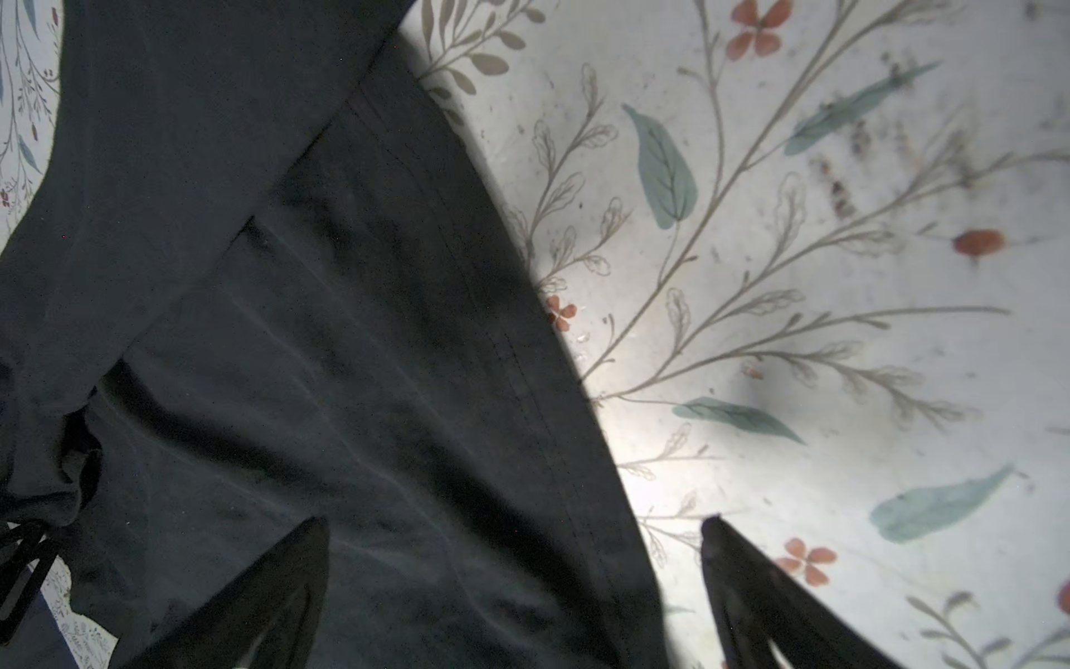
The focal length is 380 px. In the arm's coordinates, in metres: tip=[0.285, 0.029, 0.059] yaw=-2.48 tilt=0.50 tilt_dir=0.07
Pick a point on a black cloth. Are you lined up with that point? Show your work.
Black cloth: at (276, 321)
Going straight down, the gripper lands at: (563, 452)
Offset right in the image ≈ -0.133 m
Offset up in the image ≈ 0.036 m
Image right, in the arm's axes = (cos(yaw), sin(yaw)) = (cos(-2.48), sin(-2.48)) = (-0.789, -0.614)
Image up, in the arm's axes = (-sin(yaw), cos(yaw)) = (0.614, -0.789)
Move = offset right × image right + offset up × image up = -0.133 × (-0.789, -0.614) + 0.036 × (0.614, -0.789) = (0.127, 0.053) m
Goal = tip + move = (0.285, 0.029) + (0.127, 0.053) = (0.412, 0.082) m
Distance to move = √(0.127² + 0.053²) = 0.138 m
Lined up (within 0.02 m)? 0.138 ≥ 0.02, so no
